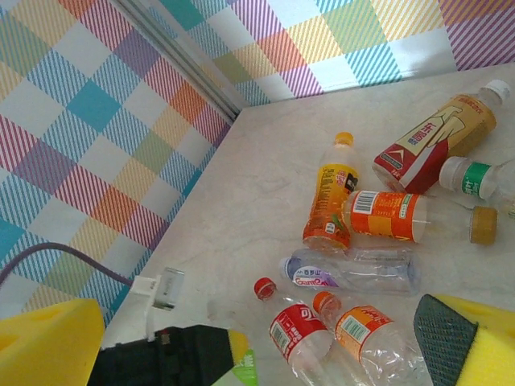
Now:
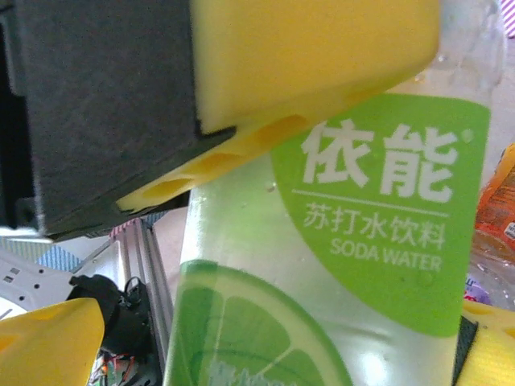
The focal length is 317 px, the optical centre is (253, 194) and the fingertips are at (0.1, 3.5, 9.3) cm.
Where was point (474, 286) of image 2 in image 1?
[322, 273]
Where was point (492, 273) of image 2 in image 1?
[328, 261]
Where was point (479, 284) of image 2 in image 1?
[324, 271]
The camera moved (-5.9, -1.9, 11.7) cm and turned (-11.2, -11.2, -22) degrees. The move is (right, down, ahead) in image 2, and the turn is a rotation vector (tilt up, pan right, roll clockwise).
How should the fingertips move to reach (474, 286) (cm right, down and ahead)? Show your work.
Same point in image 1: (322, 273)
Lens distortion: small
Corrected for the turn = (322, 273) rotated by (11.2, 11.2, 22) degrees = (361, 245)
Disparity in x = 361 - 474 = -113 px
Pixels from centre = 361 - 253 = 108 px
Depth = (focal length · move right - pixels from centre · move ahead) / disparity = (317 · (-5.9) - 108 · 11.7) / (-113) = (-1870.3 - 1263.6) / (-113) = -3133.9 / (-113) = 27.7 cm
Right of the camera ≈ 19.5 cm
Down from the camera ≈ 8.2 cm
From the fingertips = (right, down, depth) - fingertips = (19.5, 8.2, 27.7) - (0.1, 3.5, 9.3) = (19.4, 4.7, 18.4) cm
Would closing now pinch that exact spot? no
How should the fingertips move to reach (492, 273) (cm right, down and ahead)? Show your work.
Same point in image 1: (328, 261)
Lens distortion: small
Corrected for the turn = (328, 261) rotated by (11.2, 11.2, 22) degrees = (372, 237)
Disparity in x = 372 - 492 = -120 px
Pixels from centre = 372 - 253 = 119 px
Depth = (focal length · move right - pixels from centre · move ahead) / disparity = (317 · (-5.9) - 119 · 11.7) / (-120) = (-1870.3 - 1392.3) / (-120) = -3262.6 / (-120) = 27.2 cm
Right of the camera ≈ 20.7 cm
Down from the camera ≈ 6.9 cm
From the fingertips = (right, down, depth) - fingertips = (20.7, 6.9, 27.2) - (0.1, 3.5, 9.3) = (20.6, 3.4, 17.9) cm
Would closing now pinch that exact spot? no
